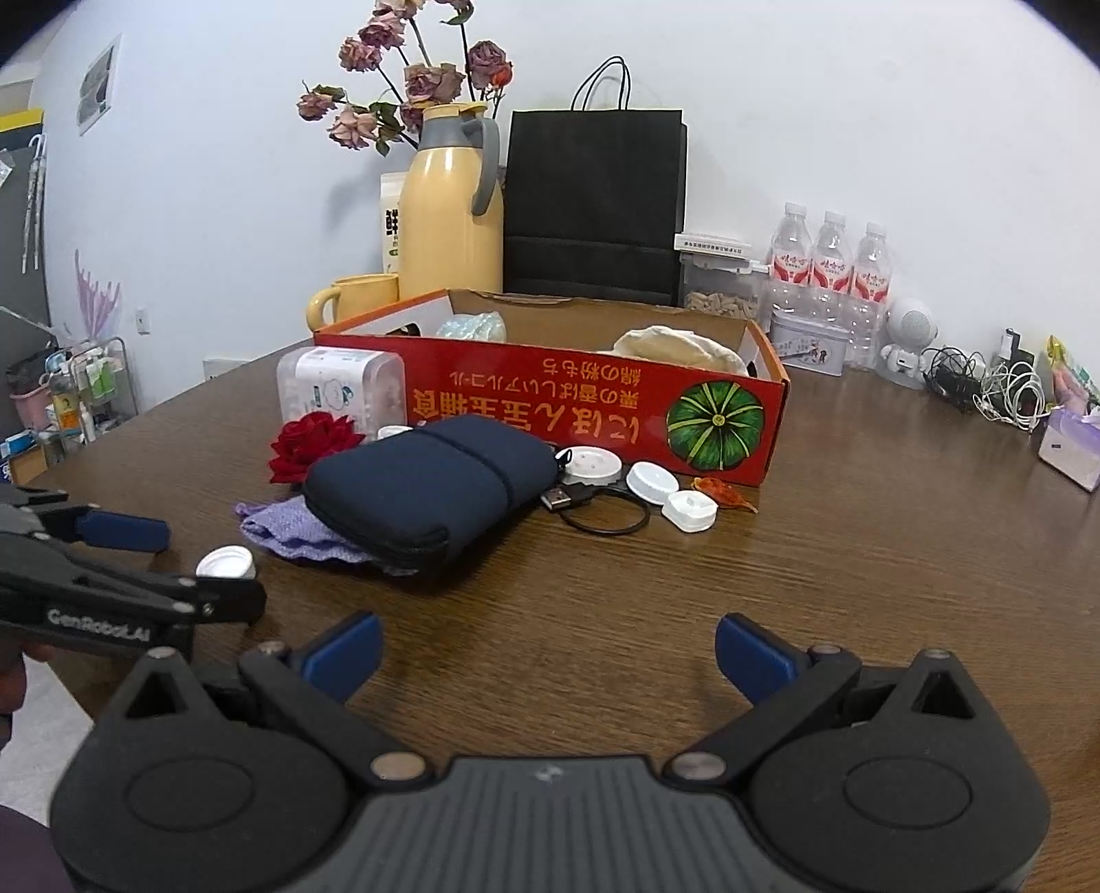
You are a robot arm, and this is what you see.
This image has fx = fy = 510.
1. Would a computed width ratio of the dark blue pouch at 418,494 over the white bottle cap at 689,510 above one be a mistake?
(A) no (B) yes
(A)
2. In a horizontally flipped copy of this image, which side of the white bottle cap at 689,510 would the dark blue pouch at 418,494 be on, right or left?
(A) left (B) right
(B)
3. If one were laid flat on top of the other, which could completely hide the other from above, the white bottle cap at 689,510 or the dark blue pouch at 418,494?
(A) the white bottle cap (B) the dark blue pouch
(B)
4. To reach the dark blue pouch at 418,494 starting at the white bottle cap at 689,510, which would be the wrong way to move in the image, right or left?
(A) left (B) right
(B)
